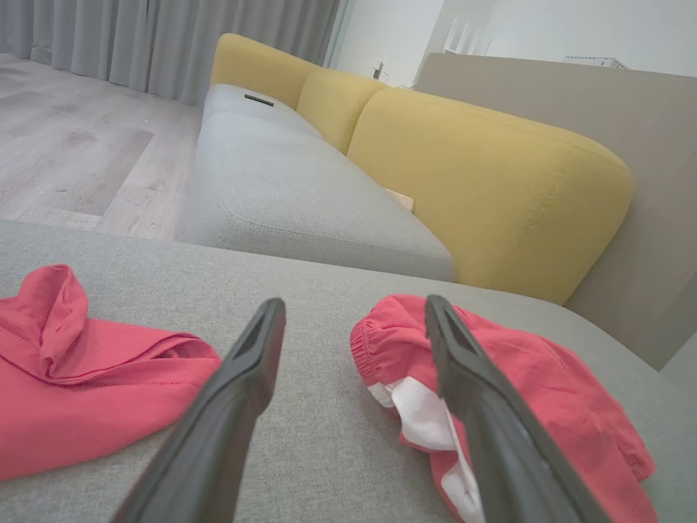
Query: Looking at this photo, is the yellow backrest @ 490,189 or the wood floor @ 17,144 farther from where the picture was taken? Tell me briefly.
Result: The wood floor.
Query: What depth would a depth sensor at the camera report for the red garment @ 540,378? A rough figure will do. Tell me briefly.
Result: About 27 centimeters from the camera.
Query: Depth of the surface at 356,463 from the viewer? A rough figure will do. Answer in a sentence.
Result: It's roughly 22 centimeters from the lens.
Query: Tell me the distance from the viewpoint to the surface at 102,367. A rough figure will do. Answer in a sentence.
Result: It's 21 centimeters away.
